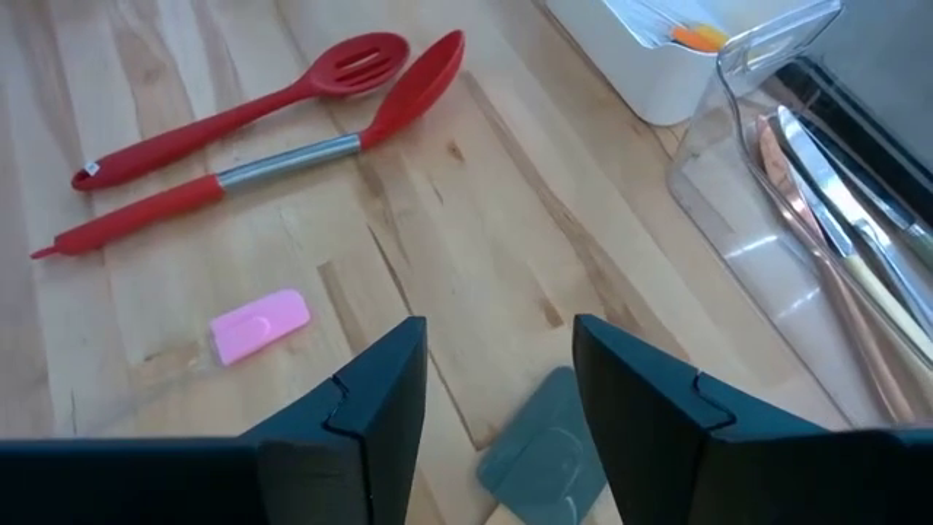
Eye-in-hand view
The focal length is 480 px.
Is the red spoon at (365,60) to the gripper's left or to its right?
left

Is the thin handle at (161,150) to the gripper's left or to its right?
left

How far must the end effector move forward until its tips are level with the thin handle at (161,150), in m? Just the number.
0.262

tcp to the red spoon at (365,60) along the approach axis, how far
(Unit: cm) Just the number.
32.4

